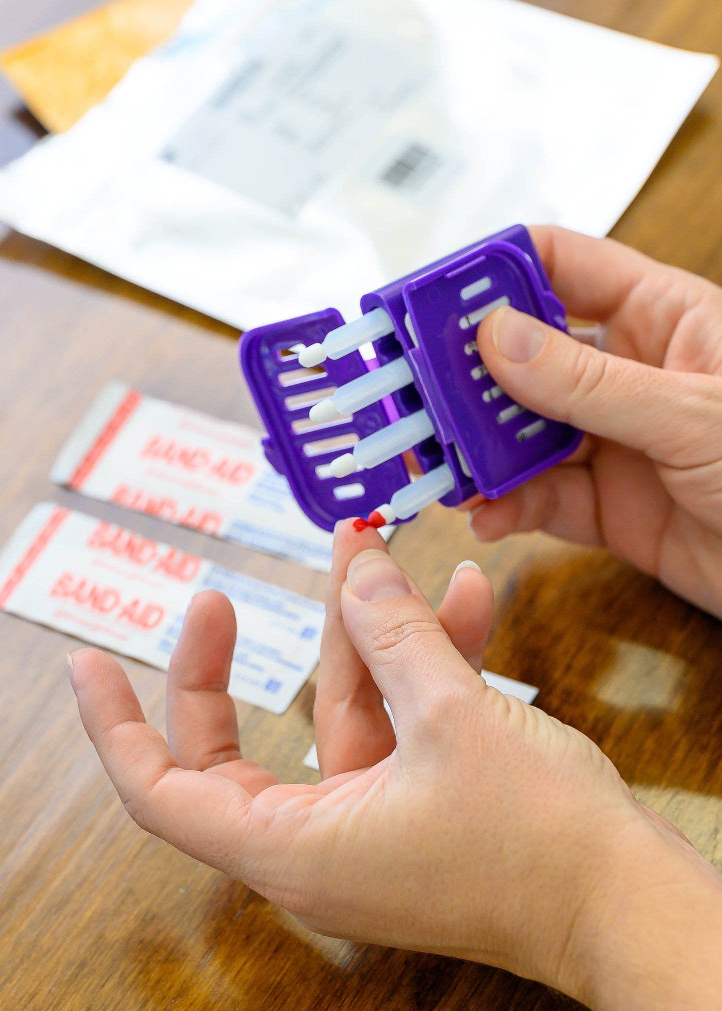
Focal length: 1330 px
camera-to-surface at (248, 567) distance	15.2 inches
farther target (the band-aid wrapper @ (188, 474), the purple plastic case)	the band-aid wrapper
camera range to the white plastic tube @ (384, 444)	12.8 inches
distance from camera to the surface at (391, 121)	19.0 inches
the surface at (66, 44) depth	20.0 inches
